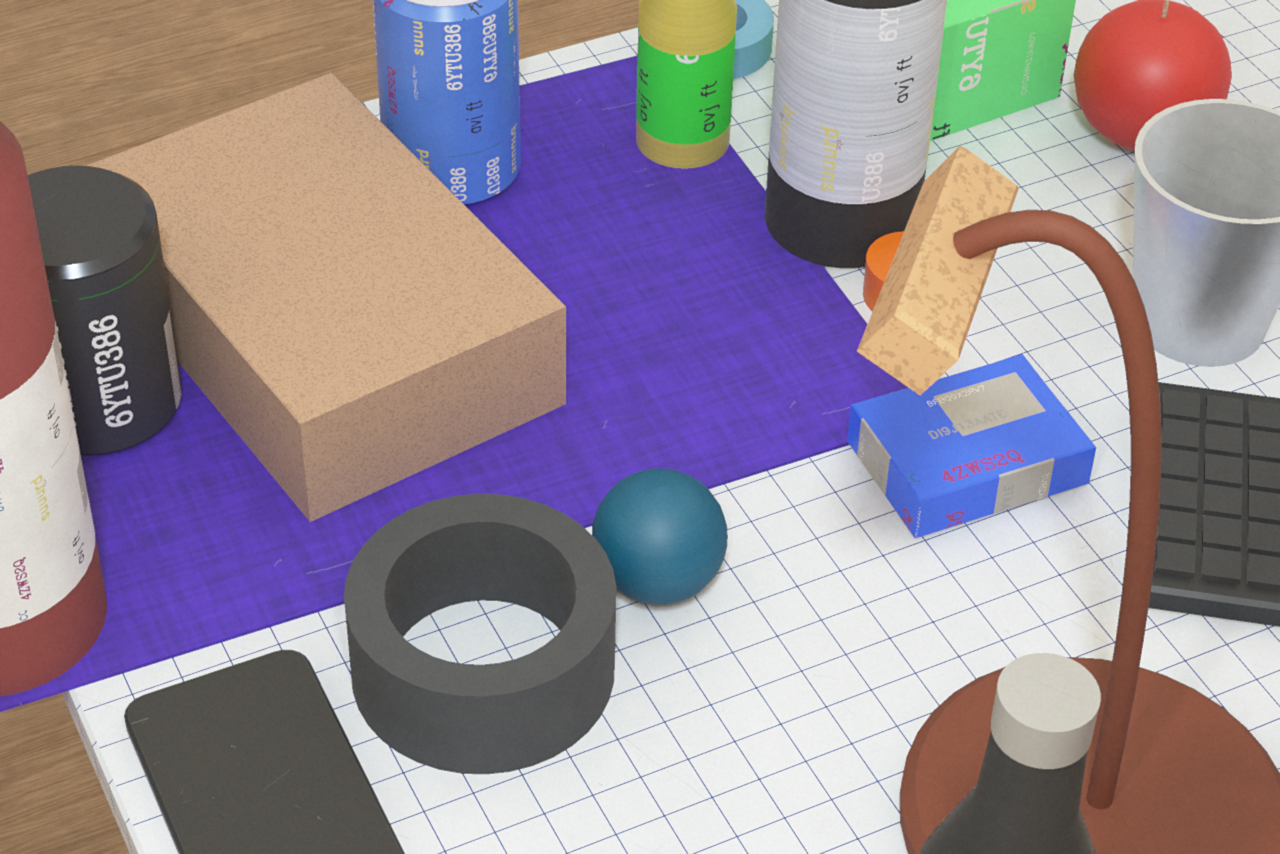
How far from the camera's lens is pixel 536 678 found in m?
0.99

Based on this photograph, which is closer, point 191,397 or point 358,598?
point 358,598

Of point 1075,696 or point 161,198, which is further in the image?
point 161,198

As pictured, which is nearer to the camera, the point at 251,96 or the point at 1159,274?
the point at 1159,274

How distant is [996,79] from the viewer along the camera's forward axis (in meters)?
1.30

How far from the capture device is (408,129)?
4.022 feet

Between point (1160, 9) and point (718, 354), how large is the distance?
0.961ft

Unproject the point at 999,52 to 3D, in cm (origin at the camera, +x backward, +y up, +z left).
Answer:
(-129.0, 18.8, -18.0)

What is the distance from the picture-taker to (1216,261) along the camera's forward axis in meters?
1.14

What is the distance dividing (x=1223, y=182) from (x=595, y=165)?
0.31 metres

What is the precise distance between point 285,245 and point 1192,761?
45.2 cm

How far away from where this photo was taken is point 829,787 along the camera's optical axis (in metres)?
1.01

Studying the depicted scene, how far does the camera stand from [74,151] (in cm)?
245.3

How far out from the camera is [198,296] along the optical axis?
3.670ft

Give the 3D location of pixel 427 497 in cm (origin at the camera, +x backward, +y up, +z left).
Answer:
(-111.8, -3.1, 9.2)

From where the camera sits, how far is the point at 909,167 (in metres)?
1.20

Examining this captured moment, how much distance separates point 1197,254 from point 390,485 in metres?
0.37
